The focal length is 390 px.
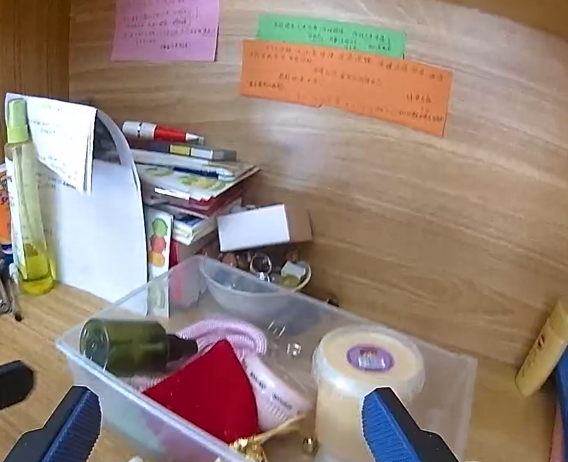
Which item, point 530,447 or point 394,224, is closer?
point 530,447

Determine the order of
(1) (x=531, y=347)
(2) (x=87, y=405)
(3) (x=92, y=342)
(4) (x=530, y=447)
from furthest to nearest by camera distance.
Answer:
(1) (x=531, y=347) → (4) (x=530, y=447) → (3) (x=92, y=342) → (2) (x=87, y=405)

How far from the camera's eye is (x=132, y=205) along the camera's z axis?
328 mm

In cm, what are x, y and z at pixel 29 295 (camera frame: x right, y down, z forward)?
(-28.3, 6.5, 36.7)

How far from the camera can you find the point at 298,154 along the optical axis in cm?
39.9

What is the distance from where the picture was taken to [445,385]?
0.879 ft

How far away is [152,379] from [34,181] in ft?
0.80

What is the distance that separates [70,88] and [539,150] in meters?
0.56

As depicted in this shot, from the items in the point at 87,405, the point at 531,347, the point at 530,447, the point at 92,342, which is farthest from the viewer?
the point at 531,347

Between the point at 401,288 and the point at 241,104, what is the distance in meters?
0.26

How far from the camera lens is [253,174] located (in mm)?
423

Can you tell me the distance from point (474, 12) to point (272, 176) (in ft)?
0.89

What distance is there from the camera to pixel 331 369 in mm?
203

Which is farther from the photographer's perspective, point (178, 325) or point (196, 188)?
point (178, 325)

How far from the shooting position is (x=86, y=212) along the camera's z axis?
35.8 centimetres

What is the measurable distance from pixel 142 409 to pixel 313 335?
0.17 meters

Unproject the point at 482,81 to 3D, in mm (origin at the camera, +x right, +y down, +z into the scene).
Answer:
(184, -142, 309)

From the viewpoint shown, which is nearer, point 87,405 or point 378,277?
point 87,405

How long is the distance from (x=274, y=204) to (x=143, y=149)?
15.2 cm

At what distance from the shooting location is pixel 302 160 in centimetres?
40.0

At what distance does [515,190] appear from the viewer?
328mm

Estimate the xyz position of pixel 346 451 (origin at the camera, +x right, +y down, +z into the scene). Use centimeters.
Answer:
(4.2, 13.1, 20.8)

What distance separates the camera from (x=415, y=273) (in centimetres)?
39.1
